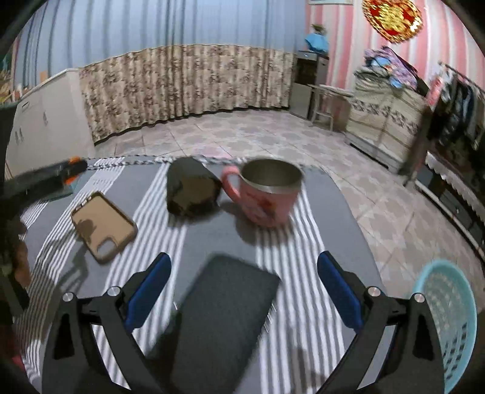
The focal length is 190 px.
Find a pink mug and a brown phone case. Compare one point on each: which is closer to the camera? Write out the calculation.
Pink mug: at (266, 194), depth ≈ 19.3 cm
Brown phone case: at (103, 226), depth ≈ 21.5 cm
Depths: 19.3 < 21.5
Answer: pink mug
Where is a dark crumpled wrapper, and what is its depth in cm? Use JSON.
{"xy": [191, 188], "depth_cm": 22.8}
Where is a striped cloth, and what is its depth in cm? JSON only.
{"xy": [291, 272], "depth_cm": 19.1}
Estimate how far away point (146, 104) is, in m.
1.731
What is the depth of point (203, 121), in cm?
201.8
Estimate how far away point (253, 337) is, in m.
0.124
